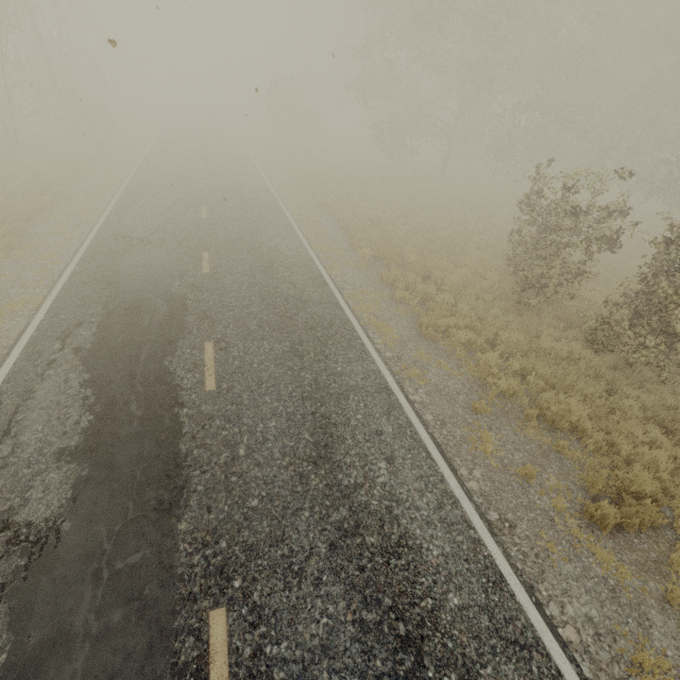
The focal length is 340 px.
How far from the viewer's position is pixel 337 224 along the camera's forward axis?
52.0 ft

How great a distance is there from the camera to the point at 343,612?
3.90m

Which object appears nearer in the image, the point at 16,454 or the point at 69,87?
the point at 16,454

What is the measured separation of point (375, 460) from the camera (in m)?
5.62

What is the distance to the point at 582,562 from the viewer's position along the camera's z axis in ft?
16.0

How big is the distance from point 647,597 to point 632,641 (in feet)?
2.40

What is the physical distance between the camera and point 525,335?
9.48 metres

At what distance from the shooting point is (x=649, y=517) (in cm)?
497

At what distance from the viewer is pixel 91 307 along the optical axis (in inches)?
323

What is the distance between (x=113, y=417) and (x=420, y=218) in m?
15.8

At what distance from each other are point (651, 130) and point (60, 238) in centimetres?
3222

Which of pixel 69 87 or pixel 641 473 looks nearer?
pixel 641 473

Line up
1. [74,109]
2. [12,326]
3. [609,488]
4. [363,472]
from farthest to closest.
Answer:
[74,109]
[12,326]
[609,488]
[363,472]

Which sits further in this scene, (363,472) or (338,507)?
(363,472)

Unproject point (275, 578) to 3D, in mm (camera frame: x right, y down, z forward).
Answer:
(-773, 2869, 4090)

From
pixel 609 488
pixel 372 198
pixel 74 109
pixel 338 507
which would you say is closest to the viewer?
pixel 338 507

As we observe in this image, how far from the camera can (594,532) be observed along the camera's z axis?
5266mm

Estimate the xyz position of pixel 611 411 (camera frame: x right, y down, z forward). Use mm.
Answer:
(6132, 1620, 7680)

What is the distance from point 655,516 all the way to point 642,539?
0.46 m

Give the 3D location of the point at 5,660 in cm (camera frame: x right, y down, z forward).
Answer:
(-327, 314, 333)

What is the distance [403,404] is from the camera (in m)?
6.81
